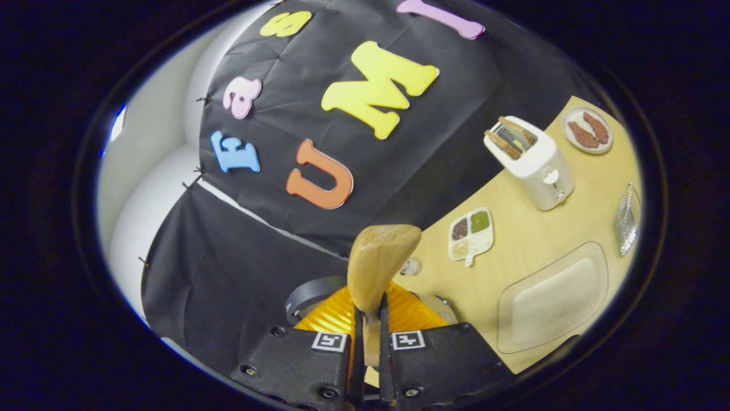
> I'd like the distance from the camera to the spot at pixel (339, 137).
0.619 m
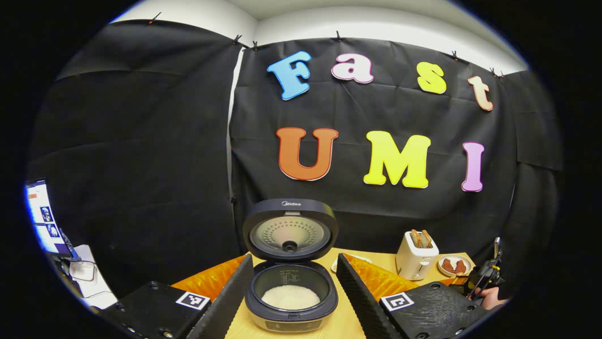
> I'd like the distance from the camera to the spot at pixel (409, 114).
0.749 m
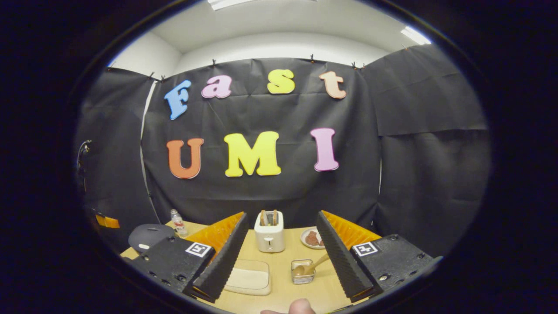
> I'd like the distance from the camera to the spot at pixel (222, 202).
0.828 m
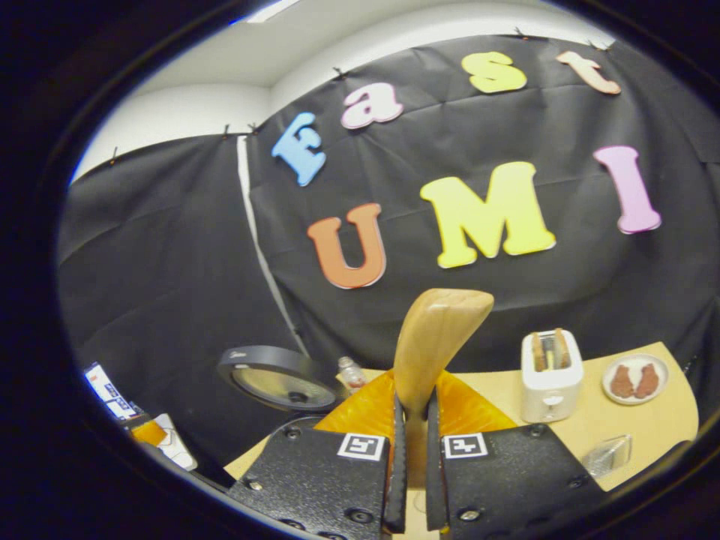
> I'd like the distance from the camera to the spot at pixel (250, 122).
0.951 m
